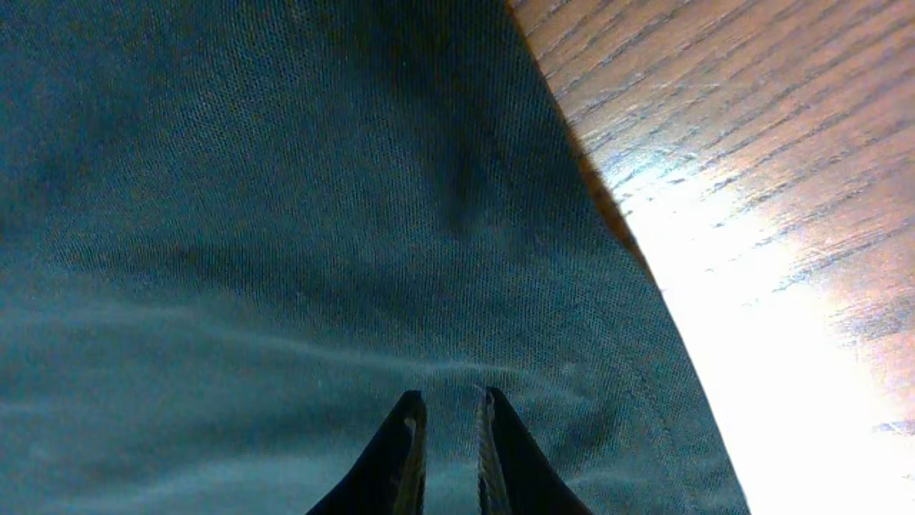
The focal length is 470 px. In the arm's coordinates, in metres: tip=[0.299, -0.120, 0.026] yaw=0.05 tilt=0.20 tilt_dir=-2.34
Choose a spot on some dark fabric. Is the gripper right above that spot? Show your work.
Dark fabric: at (309, 242)
Where the gripper would land: (473, 313)
Error right in the image ≈ -0.044 m
Error up in the image ≈ 0.017 m
Image right, in the arm's axes = (cos(yaw), sin(yaw)) = (cos(0.05), sin(0.05)) = (0.999, 0.050)
Image up, in the arm's axes = (-sin(yaw), cos(yaw)) = (-0.050, 0.999)
Move = error right × image right + error up × image up = -0.044 × (0.999, 0.050) + 0.017 × (-0.050, 0.999) = (-0.045, 0.015) m
Goal = tip + move = (0.299, -0.120) + (-0.045, 0.015) = (0.254, -0.105) m
Length of the move = √((-0.045)² + 0.015²) = 0.047 m
Lined up (within 0.02 m)? 0.047 ≥ 0.02, so no
